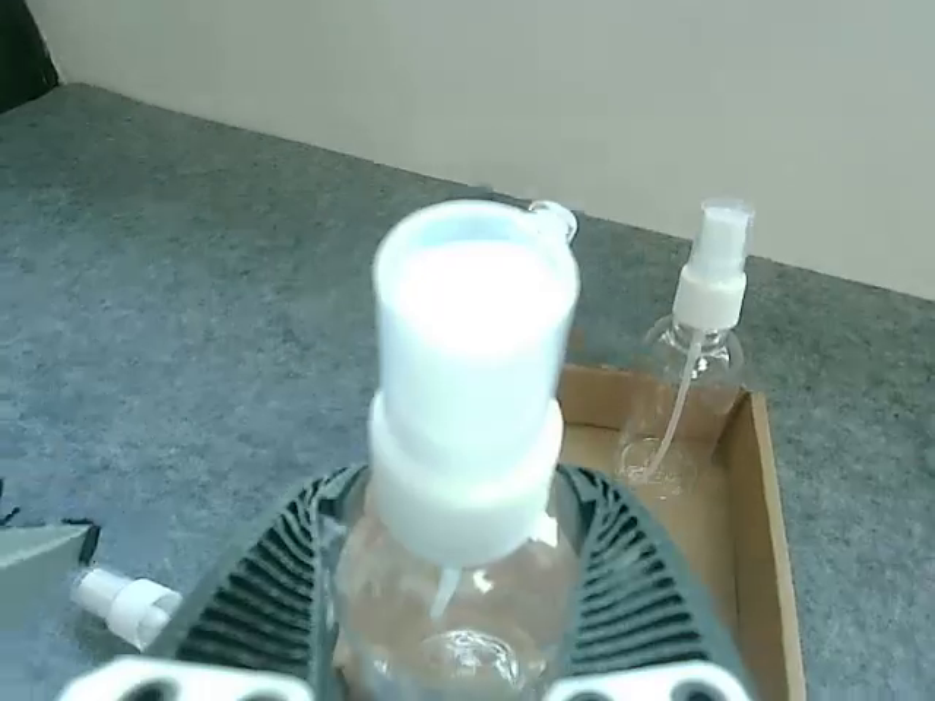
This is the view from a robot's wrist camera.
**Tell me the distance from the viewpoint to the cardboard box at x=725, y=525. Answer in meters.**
approximately 0.298 m

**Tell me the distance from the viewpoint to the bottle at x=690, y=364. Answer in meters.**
approximately 0.250 m

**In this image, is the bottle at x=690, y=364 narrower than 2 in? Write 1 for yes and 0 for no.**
1

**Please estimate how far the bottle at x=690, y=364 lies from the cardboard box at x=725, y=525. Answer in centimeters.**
approximately 9.3 cm

